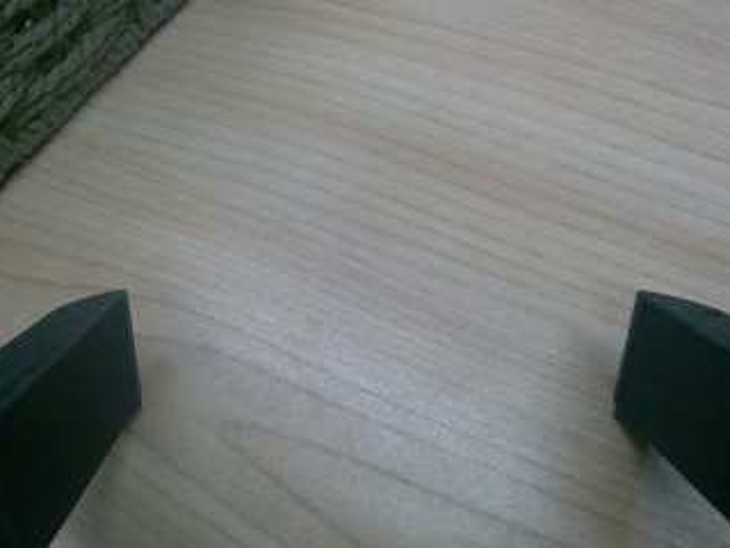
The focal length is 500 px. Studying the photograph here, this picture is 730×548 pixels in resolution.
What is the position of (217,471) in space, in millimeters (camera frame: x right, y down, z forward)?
(-27, 37, 90)

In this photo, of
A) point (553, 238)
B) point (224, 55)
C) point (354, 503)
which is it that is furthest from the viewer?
point (224, 55)

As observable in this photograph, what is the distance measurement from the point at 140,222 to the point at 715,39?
167 mm

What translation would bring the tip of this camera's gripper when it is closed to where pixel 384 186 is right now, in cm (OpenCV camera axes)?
(0.3, -2.8, 0.8)

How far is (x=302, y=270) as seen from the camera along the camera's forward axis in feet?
0.358

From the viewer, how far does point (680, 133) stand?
0.434 ft

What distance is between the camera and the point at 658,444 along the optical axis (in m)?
0.079

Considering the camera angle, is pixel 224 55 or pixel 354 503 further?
pixel 224 55

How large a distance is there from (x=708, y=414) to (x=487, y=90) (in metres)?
0.096

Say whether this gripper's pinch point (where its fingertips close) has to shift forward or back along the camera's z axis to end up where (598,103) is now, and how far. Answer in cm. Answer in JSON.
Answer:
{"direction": "forward", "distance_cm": 2.3}

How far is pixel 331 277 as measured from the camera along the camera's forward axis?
10.9cm

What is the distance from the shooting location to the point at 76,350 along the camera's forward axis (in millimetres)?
64

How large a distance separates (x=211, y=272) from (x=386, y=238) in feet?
0.132

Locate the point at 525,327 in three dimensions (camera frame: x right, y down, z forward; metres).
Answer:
(0.033, 0.011, 0.106)

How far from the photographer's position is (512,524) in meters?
0.090

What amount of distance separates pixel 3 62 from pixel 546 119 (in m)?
0.129

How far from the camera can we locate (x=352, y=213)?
0.382 ft

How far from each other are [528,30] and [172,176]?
11.0 cm

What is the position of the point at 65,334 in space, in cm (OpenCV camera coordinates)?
(-4.1, 0.8, 6.5)

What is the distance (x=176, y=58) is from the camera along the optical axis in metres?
0.136

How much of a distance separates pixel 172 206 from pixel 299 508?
72 mm

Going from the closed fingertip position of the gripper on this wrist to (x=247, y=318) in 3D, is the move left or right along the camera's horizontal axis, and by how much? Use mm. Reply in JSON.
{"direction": "left", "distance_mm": 26}

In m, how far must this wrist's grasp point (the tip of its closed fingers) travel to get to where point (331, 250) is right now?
0.015

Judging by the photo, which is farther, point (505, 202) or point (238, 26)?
point (238, 26)

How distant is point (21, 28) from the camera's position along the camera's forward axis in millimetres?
102

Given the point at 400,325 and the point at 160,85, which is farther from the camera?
the point at 160,85

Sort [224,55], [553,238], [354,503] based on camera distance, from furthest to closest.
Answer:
[224,55], [553,238], [354,503]
